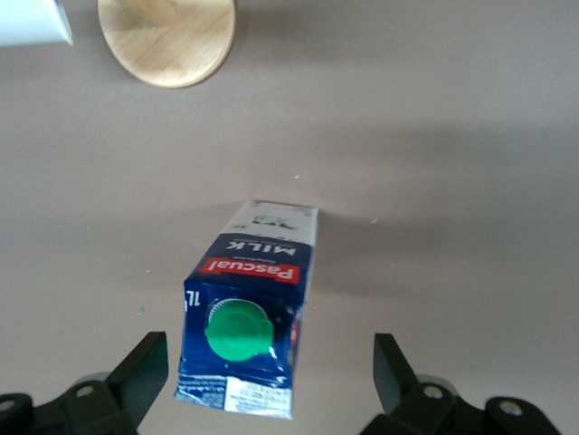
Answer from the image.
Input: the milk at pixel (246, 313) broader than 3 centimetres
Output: Yes
